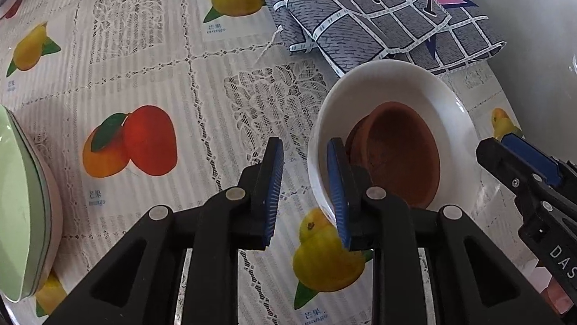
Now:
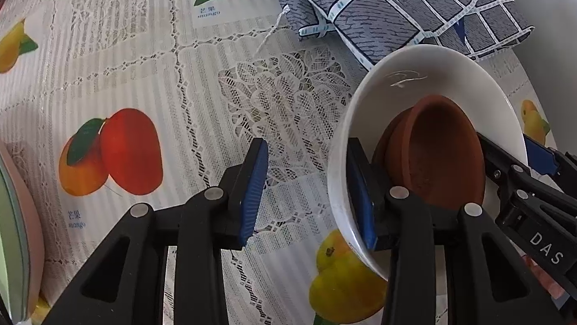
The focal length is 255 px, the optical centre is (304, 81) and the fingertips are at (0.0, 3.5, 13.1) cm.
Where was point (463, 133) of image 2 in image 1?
[420, 135]
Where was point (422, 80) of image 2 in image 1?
[383, 89]
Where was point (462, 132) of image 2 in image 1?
[419, 134]
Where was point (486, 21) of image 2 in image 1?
[457, 38]
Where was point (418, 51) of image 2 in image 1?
[378, 65]
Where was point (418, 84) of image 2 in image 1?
[379, 92]
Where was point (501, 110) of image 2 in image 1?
[455, 116]
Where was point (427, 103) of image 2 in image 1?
[385, 108]
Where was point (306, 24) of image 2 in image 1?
[295, 42]
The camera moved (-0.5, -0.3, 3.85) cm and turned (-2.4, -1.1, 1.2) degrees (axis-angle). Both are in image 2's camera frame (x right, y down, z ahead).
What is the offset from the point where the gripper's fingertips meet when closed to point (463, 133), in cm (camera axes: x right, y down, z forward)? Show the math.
In image 1: (420, 135)
Lens distortion: too large to triangulate
Depth by eye ≈ 11.5 cm
Right of the camera ≈ 8.5 cm
Down from the camera ≈ 2.8 cm
From the fingertips = (right, down, depth) − fingertips = (8.5, 2.8, 11.5) − (0.0, 3.5, 13.1) = (8.5, -0.7, -1.6) cm
Between the fingers? no
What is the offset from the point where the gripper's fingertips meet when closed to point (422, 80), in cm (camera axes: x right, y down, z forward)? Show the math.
In image 1: (383, 89)
Lens distortion: too large to triangulate
Depth by eye ≈ 13.1 cm
Right of the camera ≈ 6.6 cm
Down from the camera ≈ 0.0 cm
From the fingertips = (right, down, depth) − fingertips = (6.6, 0.0, 13.1) − (0.0, 3.5, 13.1) = (6.6, -3.5, 0.0) cm
Between the fingers? no
